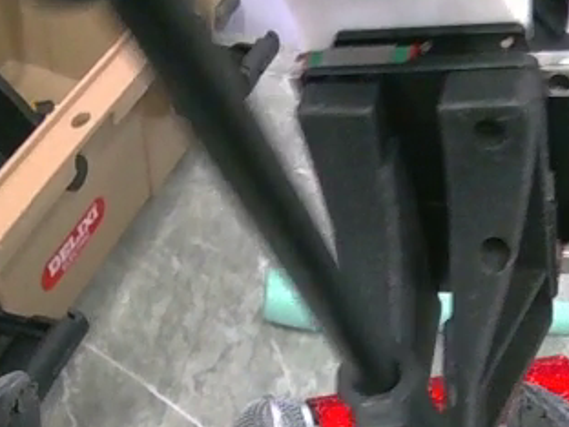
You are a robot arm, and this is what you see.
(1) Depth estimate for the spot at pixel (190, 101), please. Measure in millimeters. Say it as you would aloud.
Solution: Ninety-seven millimetres
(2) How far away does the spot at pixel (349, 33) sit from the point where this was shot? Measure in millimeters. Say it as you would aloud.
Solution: Two hundred seven millimetres
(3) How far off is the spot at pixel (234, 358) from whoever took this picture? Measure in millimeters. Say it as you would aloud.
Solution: Five hundred forty-six millimetres
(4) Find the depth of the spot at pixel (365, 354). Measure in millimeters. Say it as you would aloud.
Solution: One hundred fifty-three millimetres
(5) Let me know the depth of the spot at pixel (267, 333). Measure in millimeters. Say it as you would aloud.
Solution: Five hundred sixty-two millimetres
